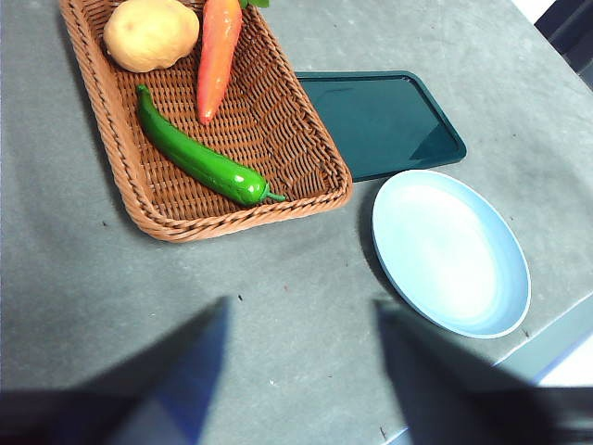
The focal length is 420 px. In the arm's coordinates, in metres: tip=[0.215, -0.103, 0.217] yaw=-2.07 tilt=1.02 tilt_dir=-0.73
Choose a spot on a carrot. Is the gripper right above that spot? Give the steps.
Carrot: at (218, 55)
Spot straight below the gripper: (198, 426)
Gap right in the image: about -0.036 m (measured in the arm's xy plane; from this camera angle, the point appears right of the landing spot)
Gap up in the image: about 0.320 m
Image right, in the arm's axes = (cos(yaw), sin(yaw)) = (cos(-2.07), sin(-2.07)) = (-0.479, -0.878)
Image up, in the arm's axes = (-sin(yaw), cos(yaw)) = (0.878, -0.479)
Move = gap right * image right + gap up * image up = -0.036 * (-0.479, -0.878) + 0.320 * (0.878, -0.479) = (0.298, -0.122) m
Goal = tip + move = (0.215, -0.103) + (0.298, -0.122) = (0.513, -0.225) m
Length of the move = sqrt(0.298^2 + (-0.122)^2) = 0.322 m
Lined up (within 0.02 m)? 0.322 >= 0.02, so no
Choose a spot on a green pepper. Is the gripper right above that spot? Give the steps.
Green pepper: at (196, 160)
Spot straight below the gripper: (198, 426)
Gap right in the image: about -0.037 m
Gap up in the image: about 0.197 m
Image right, in the arm's axes = (cos(yaw), sin(yaw)) = (cos(-2.07), sin(-2.07)) = (-0.479, -0.878)
Image up, in the arm's axes = (-sin(yaw), cos(yaw)) = (0.878, -0.479)
Move = gap right * image right + gap up * image up = -0.037 * (-0.479, -0.878) + 0.197 * (0.878, -0.479) = (0.191, -0.062) m
Goal = tip + move = (0.215, -0.103) + (0.191, -0.062) = (0.406, -0.165) m
Length of the move = sqrt(0.191^2 + (-0.062)^2) = 0.201 m
Lined up (within 0.02 m)? 0.201 >= 0.02, so no
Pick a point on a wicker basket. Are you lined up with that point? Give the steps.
Wicker basket: at (310, 139)
Spot straight below the gripper: (198, 426)
Gap right in the image: about 0.059 m
Gap up in the image: about 0.240 m
Image right, in the arm's axes = (cos(yaw), sin(yaw)) = (cos(-2.07), sin(-2.07)) = (-0.479, -0.878)
Image up, in the arm's axes = (-sin(yaw), cos(yaw)) = (0.878, -0.479)
Move = gap right * image right + gap up * image up = 0.059 * (-0.479, -0.878) + 0.240 * (0.878, -0.479) = (0.182, -0.167) m
Goal = tip + move = (0.215, -0.103) + (0.182, -0.167) = (0.397, -0.270) m
Length of the move = sqrt(0.182^2 + (-0.167)^2) = 0.247 m
Lined up (within 0.02 m)? 0.247 >= 0.02, so no
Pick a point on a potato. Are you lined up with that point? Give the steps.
Potato: at (150, 31)
Spot straight below the gripper: (198, 426)
Gap right in the image: about -0.099 m
Gap up in the image: about 0.308 m
Image right, in the arm's axes = (cos(yaw), sin(yaw)) = (cos(-2.07), sin(-2.07)) = (-0.479, -0.878)
Image up, in the arm's axes = (-sin(yaw), cos(yaw)) = (0.878, -0.479)
Move = gap right * image right + gap up * image up = -0.099 * (-0.479, -0.878) + 0.308 * (0.878, -0.479) = (0.318, -0.061) m
Goal = tip + move = (0.215, -0.103) + (0.318, -0.061) = (0.533, -0.164) m
Length of the move = sqrt(0.318^2 + (-0.061)^2) = 0.324 m
Lined up (within 0.02 m)? 0.324 >= 0.02, so no
